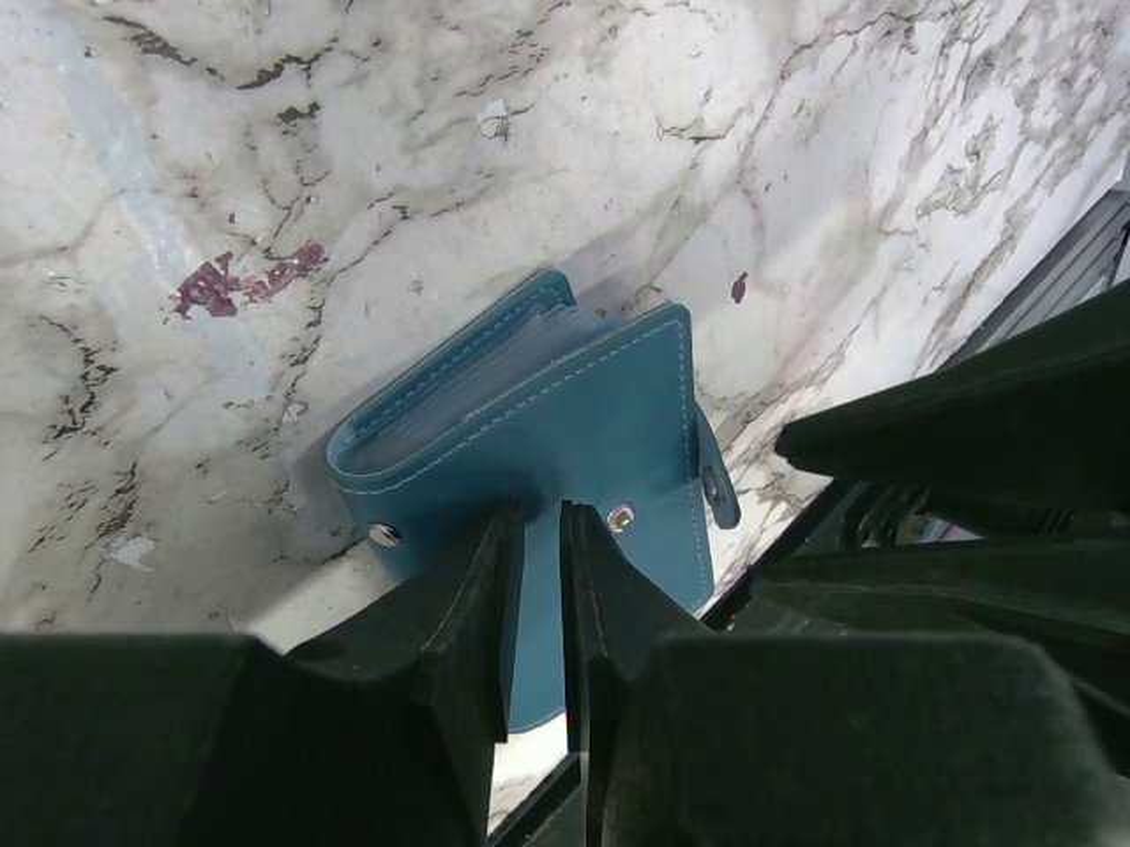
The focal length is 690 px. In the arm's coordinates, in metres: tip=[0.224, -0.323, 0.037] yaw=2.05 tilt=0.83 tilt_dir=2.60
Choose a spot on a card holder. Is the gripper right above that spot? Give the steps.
Card holder: pixel (548, 404)
Spot straight below the gripper: (527, 512)
Gap right in the picture: about 0.004 m
Gap up in the picture: about 0.026 m
Picture right, in the arm's axes = (cos(yaw), sin(yaw)) = (cos(2.05), sin(2.05)) = (-0.461, 0.887)
Picture up, in the arm's axes = (-sin(yaw), cos(yaw)) = (-0.887, -0.461)
Move = gap right * picture right + gap up * picture up = 0.004 * (-0.461, 0.887) + 0.026 * (-0.887, -0.461) = (-0.025, -0.008) m
Goal = tip + move = (0.224, -0.323) + (-0.025, -0.008) = (0.199, -0.331) m
Length of the move = sqrt((-0.025)^2 + (-0.008)^2) = 0.026 m
Lined up (within 0.02 m)? 0.026 >= 0.02, so no
